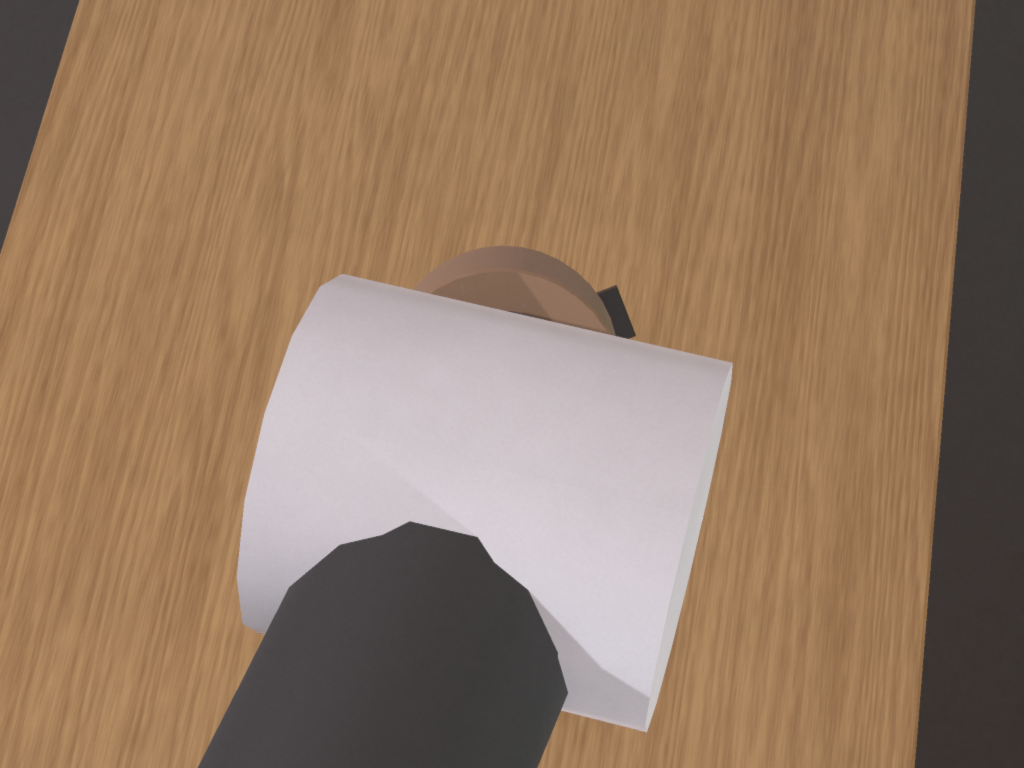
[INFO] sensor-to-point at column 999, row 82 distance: 2273 mm
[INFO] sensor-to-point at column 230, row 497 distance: 1150 mm
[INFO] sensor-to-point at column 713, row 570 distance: 1125 mm
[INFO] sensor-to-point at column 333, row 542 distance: 498 mm
